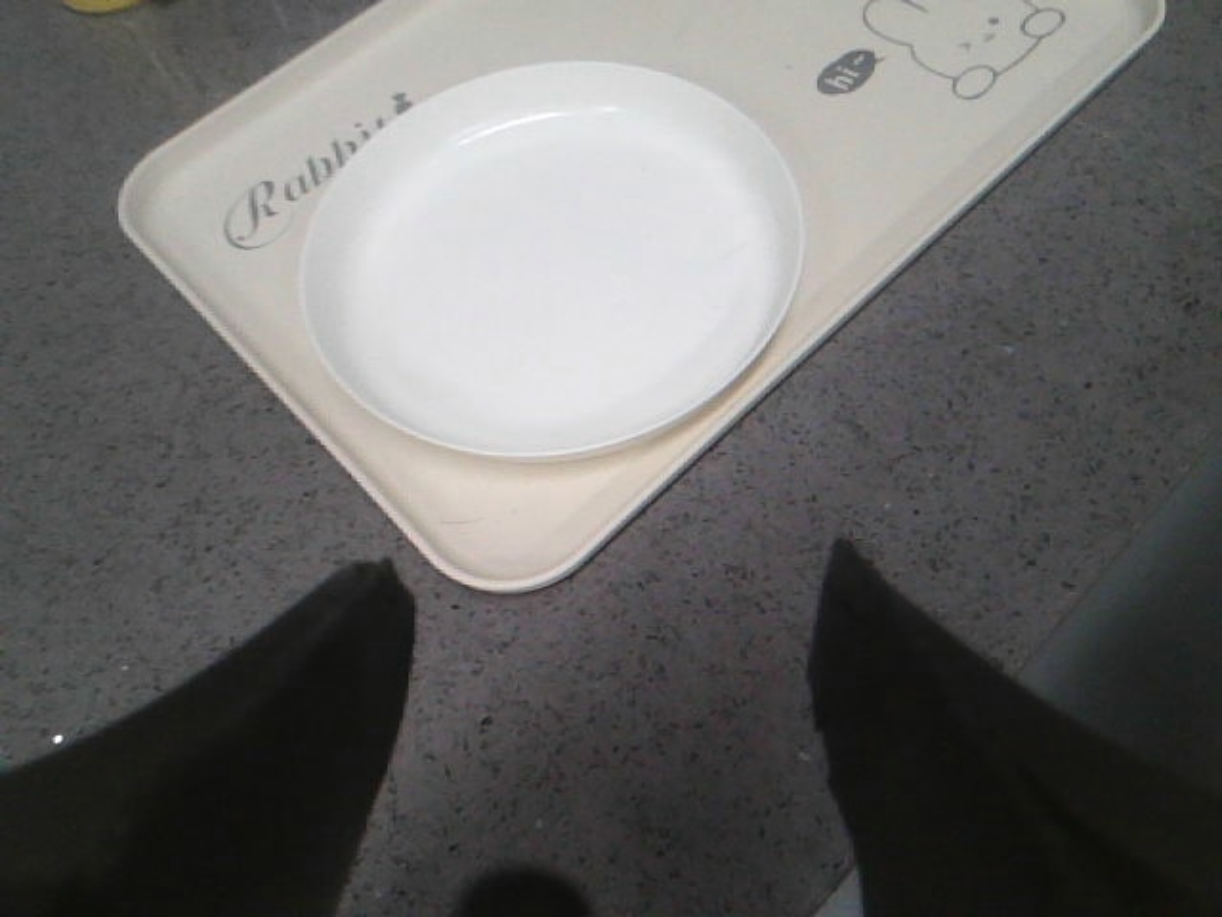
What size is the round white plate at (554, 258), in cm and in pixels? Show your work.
Real size ~ 18.1 cm
Opposite edges: (302, 260), (800, 260)
Size in the image = 800 - 302 = 498 px
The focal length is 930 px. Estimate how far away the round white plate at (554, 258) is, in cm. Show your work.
Distance from the camera = focal length * real size / size in the image = 930 * 18.1 / 498 = 33.8 cm
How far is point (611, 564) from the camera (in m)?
0.297
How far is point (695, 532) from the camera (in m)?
0.299
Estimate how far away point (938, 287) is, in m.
0.336
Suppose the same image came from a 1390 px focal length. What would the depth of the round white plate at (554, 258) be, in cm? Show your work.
Distance from the camera = focal length * real size / size in the image = 1390 * 18.1 / 498 = 50.5 cm
